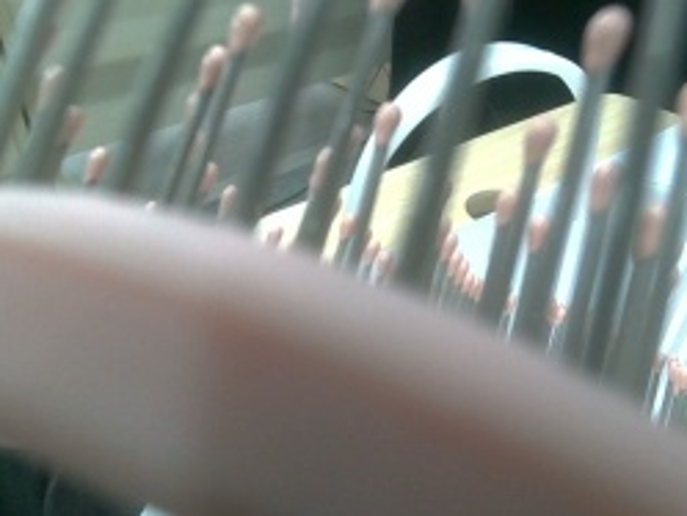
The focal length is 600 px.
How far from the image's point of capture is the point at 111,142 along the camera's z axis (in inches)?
52.17

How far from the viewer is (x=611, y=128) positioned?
1.540 ft

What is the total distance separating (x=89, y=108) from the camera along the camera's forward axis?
4.143ft

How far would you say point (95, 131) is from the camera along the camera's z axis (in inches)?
50.91

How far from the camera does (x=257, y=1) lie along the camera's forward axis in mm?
1340

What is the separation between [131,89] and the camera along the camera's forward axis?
1.295 metres
